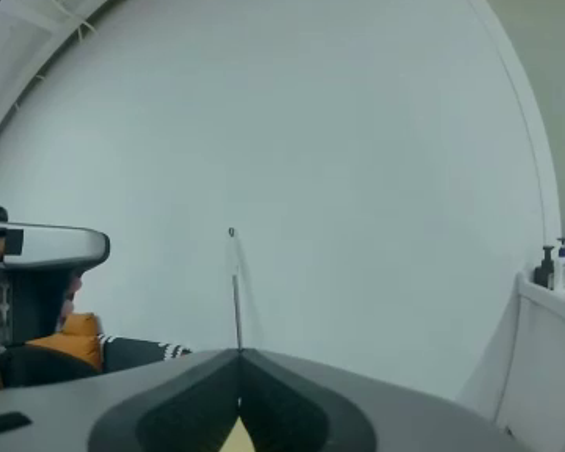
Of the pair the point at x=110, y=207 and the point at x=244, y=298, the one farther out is the point at x=110, y=207.
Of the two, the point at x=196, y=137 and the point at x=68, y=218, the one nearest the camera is the point at x=196, y=137.
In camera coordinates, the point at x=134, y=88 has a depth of 134 centimetres.
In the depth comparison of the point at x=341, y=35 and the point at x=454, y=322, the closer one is the point at x=454, y=322.
